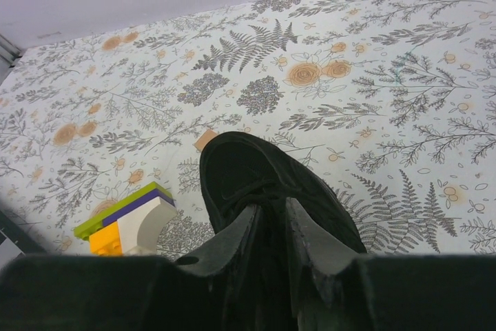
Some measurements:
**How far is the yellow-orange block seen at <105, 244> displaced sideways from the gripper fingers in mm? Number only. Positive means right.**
-161

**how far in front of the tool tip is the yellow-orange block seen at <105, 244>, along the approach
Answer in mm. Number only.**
44

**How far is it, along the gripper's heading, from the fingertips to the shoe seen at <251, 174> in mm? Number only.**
66

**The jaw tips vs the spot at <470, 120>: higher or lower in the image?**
lower

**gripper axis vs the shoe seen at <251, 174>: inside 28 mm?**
no

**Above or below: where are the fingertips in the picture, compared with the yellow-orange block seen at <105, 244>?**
above

